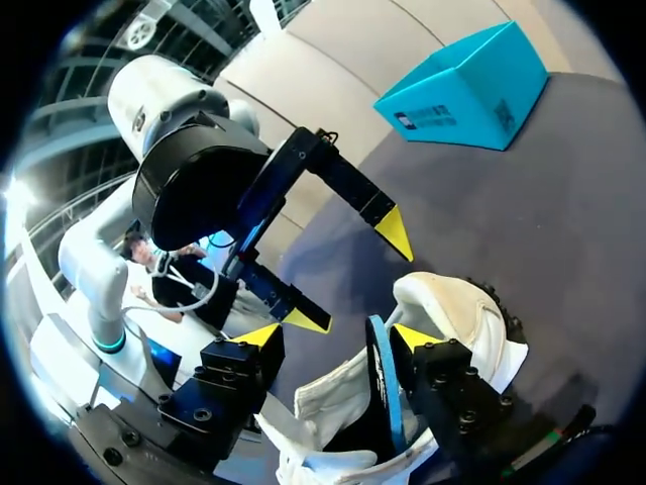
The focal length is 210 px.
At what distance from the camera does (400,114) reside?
0.402 metres

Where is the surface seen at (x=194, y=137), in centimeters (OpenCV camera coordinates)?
(-6.5, -5.1, 7.1)

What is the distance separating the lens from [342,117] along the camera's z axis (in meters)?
1.367

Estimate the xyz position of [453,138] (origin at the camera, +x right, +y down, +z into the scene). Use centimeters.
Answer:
(22.0, -20.7, 31.9)

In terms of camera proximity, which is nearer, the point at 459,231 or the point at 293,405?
the point at 459,231

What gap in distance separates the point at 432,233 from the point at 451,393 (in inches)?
9.79

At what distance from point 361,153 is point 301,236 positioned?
3.257 feet

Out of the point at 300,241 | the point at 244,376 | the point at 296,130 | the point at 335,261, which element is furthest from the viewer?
the point at 300,241

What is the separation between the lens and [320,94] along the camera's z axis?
1.270 m

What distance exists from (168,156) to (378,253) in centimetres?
32.7

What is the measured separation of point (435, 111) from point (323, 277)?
40.5 cm

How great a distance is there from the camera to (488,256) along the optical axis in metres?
0.183

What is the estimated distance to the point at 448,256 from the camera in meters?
0.229

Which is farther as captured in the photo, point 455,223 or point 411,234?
point 411,234

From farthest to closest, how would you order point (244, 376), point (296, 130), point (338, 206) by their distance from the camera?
point (338, 206) > point (296, 130) > point (244, 376)

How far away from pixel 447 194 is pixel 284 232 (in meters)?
1.743

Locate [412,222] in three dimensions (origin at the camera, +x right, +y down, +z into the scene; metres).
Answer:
(0.119, -0.041, 0.321)

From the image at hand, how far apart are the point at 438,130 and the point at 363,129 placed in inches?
51.03

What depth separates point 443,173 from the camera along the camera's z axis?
1.046ft

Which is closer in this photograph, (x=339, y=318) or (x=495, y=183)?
(x=495, y=183)

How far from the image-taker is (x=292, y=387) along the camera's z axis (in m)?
0.312

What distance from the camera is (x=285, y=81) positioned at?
1157 millimetres

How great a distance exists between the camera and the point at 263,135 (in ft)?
4.252
